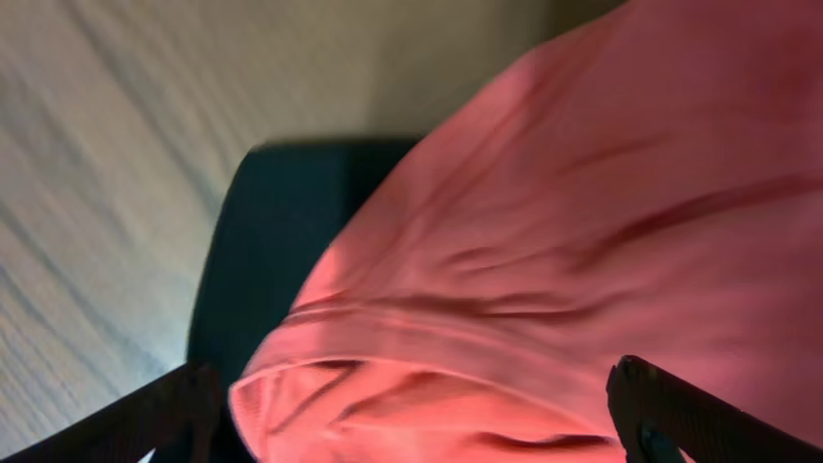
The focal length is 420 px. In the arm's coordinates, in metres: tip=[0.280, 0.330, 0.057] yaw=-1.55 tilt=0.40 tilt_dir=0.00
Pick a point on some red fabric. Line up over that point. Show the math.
Red fabric: at (589, 230)
Going straight down, the gripper lands at: (410, 316)
Gap right in the picture ~ 0.063 m
Gap up in the picture ~ 0.033 m
Picture right, in the arm's axes = (cos(yaw), sin(yaw)) = (cos(-1.55), sin(-1.55)) = (0.021, -1.000)
Picture up, in the arm's axes = (-sin(yaw), cos(yaw)) = (1.000, 0.021)
Move = gap right * picture right + gap up * picture up = 0.063 * (0.021, -1.000) + 0.033 * (1.000, 0.021) = (0.034, -0.062) m
New position = tip + move = (0.280, 0.330) + (0.034, -0.062) = (0.314, 0.268) m
Distance to move = sqrt(0.034**2 + (-0.062)**2) = 0.071 m
Lined up already (within 0.02 m)? 0.071 >= 0.02, so no
